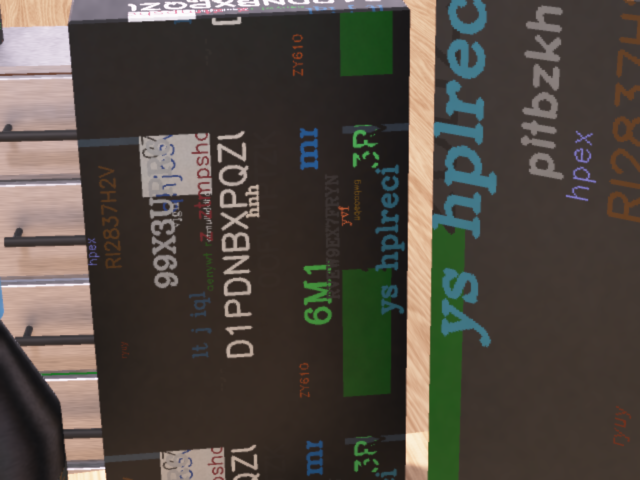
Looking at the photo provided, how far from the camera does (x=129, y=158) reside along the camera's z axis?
40.6cm

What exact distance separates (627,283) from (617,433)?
39 millimetres

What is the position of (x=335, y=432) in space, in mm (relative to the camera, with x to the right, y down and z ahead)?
(5, 61, 448)

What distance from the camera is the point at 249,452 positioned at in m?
0.45

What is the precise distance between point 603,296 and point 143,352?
0.16m

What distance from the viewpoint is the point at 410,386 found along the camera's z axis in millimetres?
2005

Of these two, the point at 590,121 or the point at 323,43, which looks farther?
the point at 323,43

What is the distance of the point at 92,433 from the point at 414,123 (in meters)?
1.72

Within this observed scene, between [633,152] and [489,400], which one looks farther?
[489,400]

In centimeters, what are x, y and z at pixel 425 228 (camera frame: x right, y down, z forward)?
(19.1, -2.1, 255.8)

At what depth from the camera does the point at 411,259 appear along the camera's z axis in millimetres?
2428

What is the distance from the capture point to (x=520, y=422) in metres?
0.35

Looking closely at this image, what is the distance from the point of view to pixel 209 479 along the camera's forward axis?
1.474 ft

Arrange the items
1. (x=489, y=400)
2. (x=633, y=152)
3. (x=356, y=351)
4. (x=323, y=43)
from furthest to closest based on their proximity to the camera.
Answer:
(x=356, y=351)
(x=323, y=43)
(x=489, y=400)
(x=633, y=152)

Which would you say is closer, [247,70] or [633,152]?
[633,152]

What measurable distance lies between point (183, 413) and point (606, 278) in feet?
0.55

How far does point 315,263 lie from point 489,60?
0.12 metres

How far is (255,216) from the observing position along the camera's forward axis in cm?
41.7

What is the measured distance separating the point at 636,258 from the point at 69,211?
3.982 ft

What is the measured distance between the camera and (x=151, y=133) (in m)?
0.40

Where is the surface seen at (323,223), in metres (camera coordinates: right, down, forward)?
(0.001, -0.005, 0.421)

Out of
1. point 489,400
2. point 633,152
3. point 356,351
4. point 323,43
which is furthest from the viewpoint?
point 356,351

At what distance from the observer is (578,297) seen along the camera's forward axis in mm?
326
